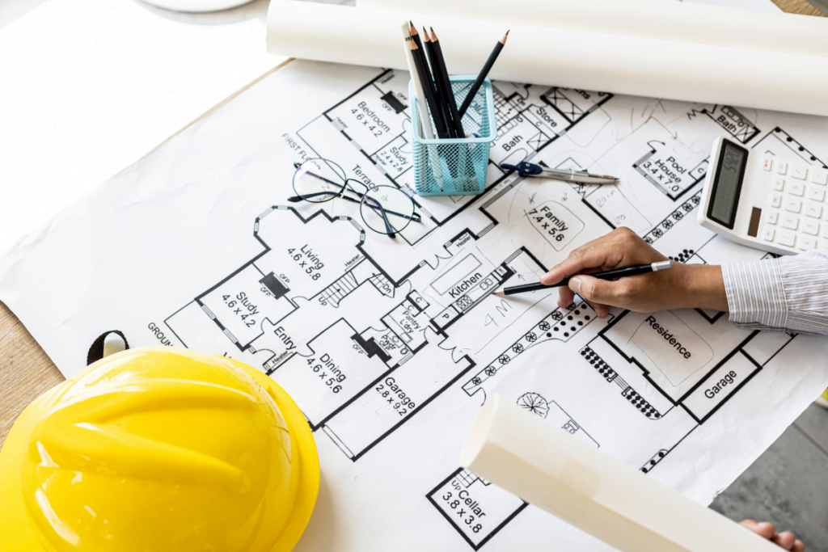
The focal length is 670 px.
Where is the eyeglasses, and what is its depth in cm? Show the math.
Location: (370, 200)
Endpoints: (296, 172), (420, 220)
Size in pixels = √((420 − 296)² + (220 − 172)²) = 133 px
Actual size ≈ 12.6 cm
Distance = focal length × actual size / size in pixels = 670 × 12.6 / 133 = 63.5 cm
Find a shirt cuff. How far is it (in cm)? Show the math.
Location: (756, 294)
Endpoints: (737, 263), (780, 330)
Size in pixels = √((780 − 737)² + (330 − 263)²) = 80 px
Actual size ≈ 7.0 cm
Distance = focal length × actual size / size in pixels = 670 × 7.0 / 80 = 58.6 cm
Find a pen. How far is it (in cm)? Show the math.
Location: (595, 276)
Endpoints: (494, 292), (671, 264)
Size in pixels = √((671 − 494)² + (292 − 264)²) = 179 px
Actual size ≈ 15.6 cm
Distance = focal length × actual size / size in pixels = 670 × 15.6 / 179 = 58.4 cm
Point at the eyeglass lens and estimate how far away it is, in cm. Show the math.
Location: (386, 209)
Endpoints: (360, 205), (412, 214)
Size in pixels = √((412 − 360)² + (214 − 205)²) = 53 px
Actual size ≈ 5.0 cm
Distance = focal length × actual size / size in pixels = 670 × 5.0 / 53 = 63.2 cm
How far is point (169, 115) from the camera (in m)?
0.652
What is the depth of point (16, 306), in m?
0.584
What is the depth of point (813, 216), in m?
0.621
